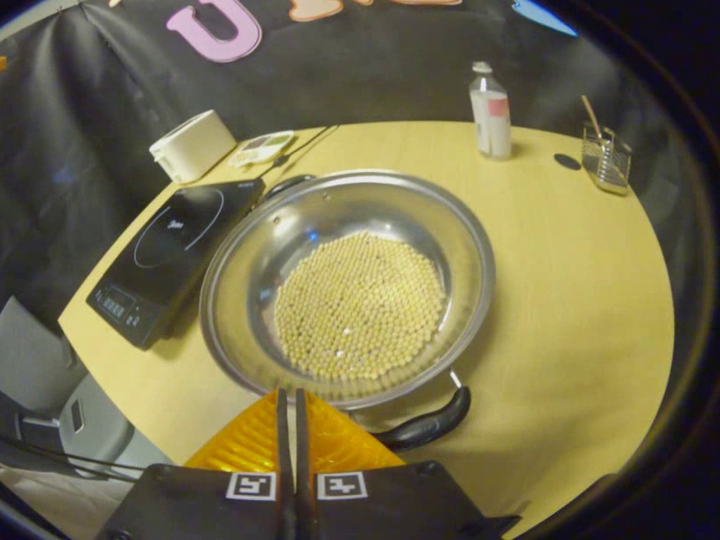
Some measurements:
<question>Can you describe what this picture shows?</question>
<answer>A gripper with orange fingers faces a metal pan of small, round, pale yellow pieces on a table, with a black cooktop, a white toaster-like appliance, a bottle and a small wire basket around it.</answer>
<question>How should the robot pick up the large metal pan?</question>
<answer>By its black handles, keeping it level</answer>
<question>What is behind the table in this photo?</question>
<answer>A black sheet with colourful cut-out letters</answer>
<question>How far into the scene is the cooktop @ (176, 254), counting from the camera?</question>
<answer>Looks like 12.6 in.</answer>
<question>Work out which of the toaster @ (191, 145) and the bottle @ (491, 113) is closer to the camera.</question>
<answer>That would be the bottle.</answer>
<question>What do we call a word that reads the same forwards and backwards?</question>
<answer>It is called a palindrome.</answer>
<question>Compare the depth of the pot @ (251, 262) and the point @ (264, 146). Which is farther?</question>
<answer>The point @ (264, 146) is deeper.</answer>
